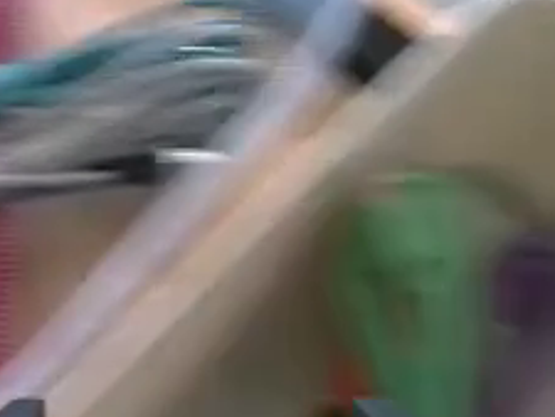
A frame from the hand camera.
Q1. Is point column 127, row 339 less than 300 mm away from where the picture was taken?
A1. yep

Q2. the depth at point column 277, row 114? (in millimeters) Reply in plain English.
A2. 268 mm, roughly.

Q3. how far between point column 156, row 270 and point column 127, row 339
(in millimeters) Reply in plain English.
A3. Around 85 mm.

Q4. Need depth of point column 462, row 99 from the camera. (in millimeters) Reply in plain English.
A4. Approximately 226 mm.

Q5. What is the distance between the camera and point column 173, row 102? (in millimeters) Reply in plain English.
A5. Approximately 229 mm.

